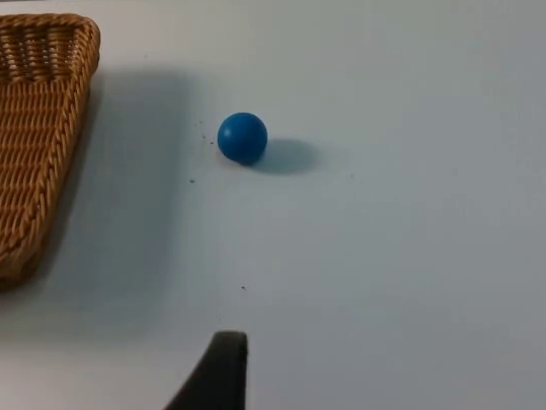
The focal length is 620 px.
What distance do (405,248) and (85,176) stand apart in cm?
27.3

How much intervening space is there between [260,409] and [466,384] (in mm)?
129

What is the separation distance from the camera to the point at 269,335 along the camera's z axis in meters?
0.42

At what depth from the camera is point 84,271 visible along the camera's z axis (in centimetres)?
46.2

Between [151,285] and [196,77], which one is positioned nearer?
[151,285]

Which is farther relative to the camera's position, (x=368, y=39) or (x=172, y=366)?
(x=368, y=39)

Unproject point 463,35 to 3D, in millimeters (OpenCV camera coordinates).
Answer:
(192, -171, 628)

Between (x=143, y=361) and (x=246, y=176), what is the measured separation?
179 mm

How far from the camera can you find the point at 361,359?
0.40 m

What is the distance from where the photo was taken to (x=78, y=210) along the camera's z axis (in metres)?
0.50

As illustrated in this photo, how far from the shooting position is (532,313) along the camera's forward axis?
16.43 inches

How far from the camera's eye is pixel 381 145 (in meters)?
0.53

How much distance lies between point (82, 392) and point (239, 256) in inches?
5.60

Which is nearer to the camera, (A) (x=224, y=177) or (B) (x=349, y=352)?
(B) (x=349, y=352)

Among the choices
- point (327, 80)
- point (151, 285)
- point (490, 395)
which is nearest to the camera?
point (490, 395)

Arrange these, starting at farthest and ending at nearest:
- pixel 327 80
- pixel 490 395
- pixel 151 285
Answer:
pixel 327 80 > pixel 151 285 > pixel 490 395

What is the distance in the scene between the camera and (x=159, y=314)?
1.424 ft

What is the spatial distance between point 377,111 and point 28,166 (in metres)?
0.31

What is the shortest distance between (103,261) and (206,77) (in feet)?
0.75

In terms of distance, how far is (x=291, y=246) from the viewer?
466 millimetres

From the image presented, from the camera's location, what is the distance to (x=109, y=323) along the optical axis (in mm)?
431

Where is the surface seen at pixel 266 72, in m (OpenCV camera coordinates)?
(-0.006, -0.130, 0.609)

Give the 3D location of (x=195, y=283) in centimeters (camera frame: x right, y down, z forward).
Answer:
(-5.7, 5.7, 44.9)
